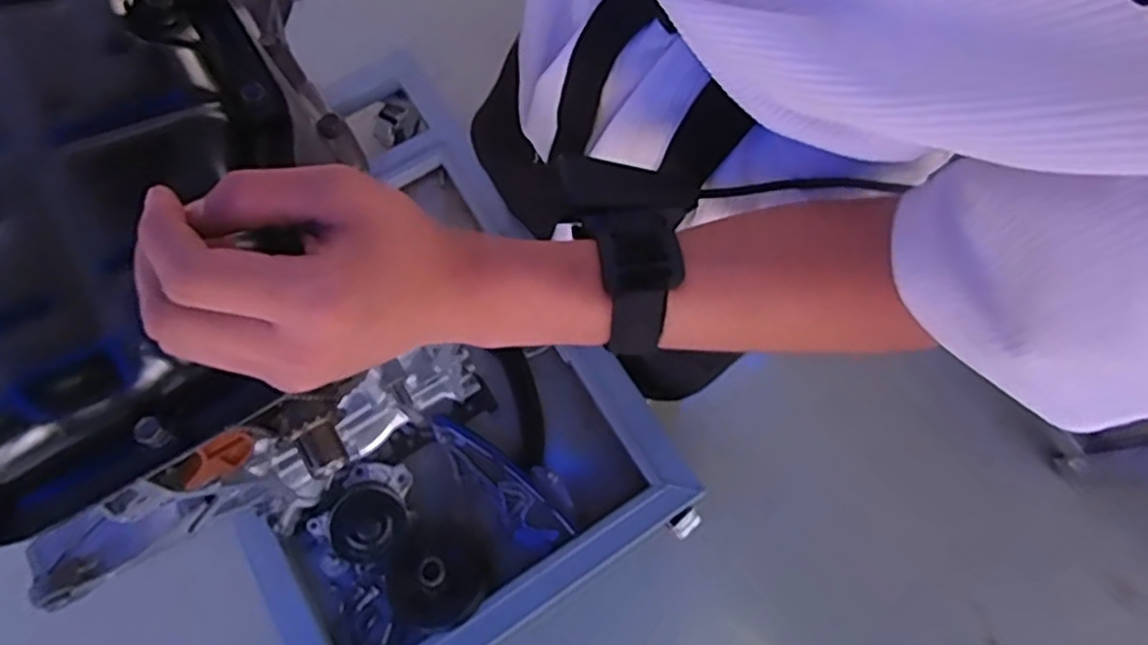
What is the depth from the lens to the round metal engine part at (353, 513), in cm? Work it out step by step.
Edge pixels: (405, 466), (336, 554)
Actual span parallel to the image plane ~ 16.0 cm
Apparent span = sqrt((405 - 336)**2 + (554 - 466)**2) = 112 px
Focal length ~ 730 px
Distance from the camera = focal length * actual span / apparent span = 730 * 16.0 / 112 = 104.3 cm
